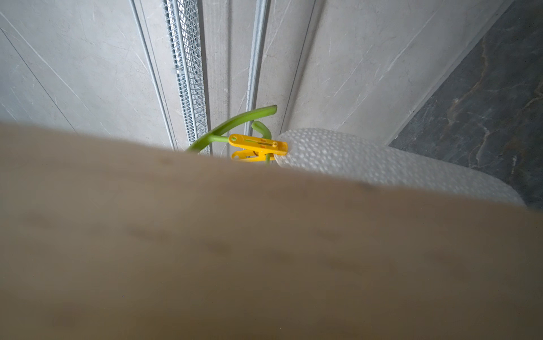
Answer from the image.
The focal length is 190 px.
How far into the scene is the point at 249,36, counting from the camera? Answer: Approx. 11.9 inches
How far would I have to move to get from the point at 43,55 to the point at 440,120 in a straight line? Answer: Approx. 26.9 inches
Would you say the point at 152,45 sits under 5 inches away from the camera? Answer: No
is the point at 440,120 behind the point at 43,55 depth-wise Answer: No
